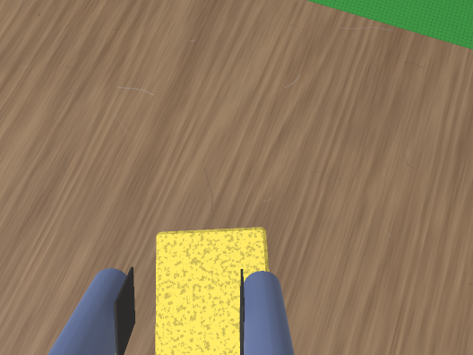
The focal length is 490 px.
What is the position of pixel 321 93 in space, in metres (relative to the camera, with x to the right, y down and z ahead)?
(0.055, -0.055, 0.319)

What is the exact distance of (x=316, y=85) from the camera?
321mm

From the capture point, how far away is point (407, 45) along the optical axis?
33.2cm

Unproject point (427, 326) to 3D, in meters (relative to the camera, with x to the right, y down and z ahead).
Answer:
(0.103, 0.081, 0.267)

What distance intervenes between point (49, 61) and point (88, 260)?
141 mm

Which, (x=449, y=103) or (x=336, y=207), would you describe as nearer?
(x=336, y=207)

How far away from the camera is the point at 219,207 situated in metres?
0.291

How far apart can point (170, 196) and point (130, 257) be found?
43mm

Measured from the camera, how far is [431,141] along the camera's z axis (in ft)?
1.006

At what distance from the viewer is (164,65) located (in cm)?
32.6

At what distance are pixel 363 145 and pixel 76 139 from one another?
18.1cm

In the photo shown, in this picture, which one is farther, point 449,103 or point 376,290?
point 449,103

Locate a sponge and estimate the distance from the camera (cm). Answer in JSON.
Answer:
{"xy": [203, 304], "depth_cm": 24.5}

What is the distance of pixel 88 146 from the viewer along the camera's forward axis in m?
0.304

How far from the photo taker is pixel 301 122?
1.020 feet

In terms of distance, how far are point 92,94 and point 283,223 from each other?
0.150m

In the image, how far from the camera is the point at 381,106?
12.42 inches
